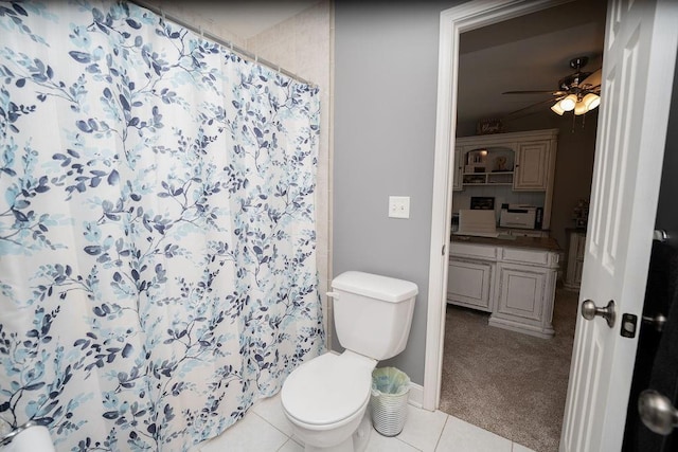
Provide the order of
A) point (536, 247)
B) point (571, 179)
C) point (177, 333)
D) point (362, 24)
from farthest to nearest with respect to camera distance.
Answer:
1. point (571, 179)
2. point (536, 247)
3. point (362, 24)
4. point (177, 333)

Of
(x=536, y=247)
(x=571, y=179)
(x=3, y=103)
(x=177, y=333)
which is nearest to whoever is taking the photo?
(x=3, y=103)

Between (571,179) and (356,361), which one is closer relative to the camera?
(356,361)

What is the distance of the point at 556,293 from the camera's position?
3.19 meters

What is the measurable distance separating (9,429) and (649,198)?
1.72 meters

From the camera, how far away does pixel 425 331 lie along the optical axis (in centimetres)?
149

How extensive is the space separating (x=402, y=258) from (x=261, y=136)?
102 cm

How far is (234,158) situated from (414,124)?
3.09ft

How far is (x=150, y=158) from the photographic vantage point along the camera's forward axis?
3.41 feet

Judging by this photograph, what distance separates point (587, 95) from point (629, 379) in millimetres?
2528

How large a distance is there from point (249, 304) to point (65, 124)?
103 centimetres

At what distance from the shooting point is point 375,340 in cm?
136

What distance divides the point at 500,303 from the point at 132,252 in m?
2.73

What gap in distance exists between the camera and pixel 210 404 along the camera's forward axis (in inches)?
51.2

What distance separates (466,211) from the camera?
313 centimetres

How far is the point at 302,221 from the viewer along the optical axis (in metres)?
1.68

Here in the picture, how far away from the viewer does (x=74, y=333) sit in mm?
898

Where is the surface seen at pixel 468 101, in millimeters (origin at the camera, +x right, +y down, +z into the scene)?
(1546, -1490, 3182)

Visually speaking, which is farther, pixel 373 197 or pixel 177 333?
pixel 373 197

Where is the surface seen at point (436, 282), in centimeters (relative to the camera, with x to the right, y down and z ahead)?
(52, 30, 142)

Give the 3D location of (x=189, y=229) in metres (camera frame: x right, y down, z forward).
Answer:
(-0.64, 0.01, 1.15)

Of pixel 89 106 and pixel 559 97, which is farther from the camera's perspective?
pixel 559 97

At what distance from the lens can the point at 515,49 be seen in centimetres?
207
